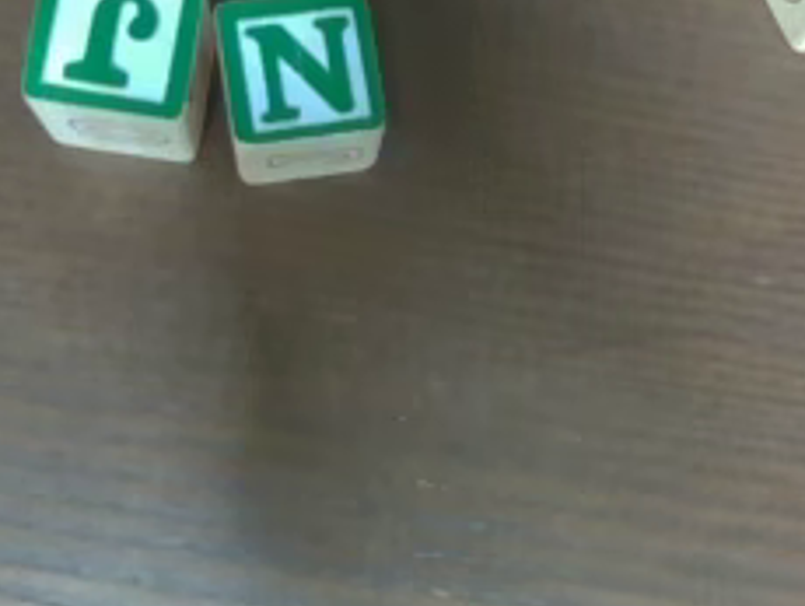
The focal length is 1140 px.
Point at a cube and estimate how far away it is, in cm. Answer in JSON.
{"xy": [302, 78], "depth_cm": 21.7}
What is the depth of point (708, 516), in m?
0.250
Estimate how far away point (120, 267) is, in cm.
23.7
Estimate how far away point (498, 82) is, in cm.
25.4
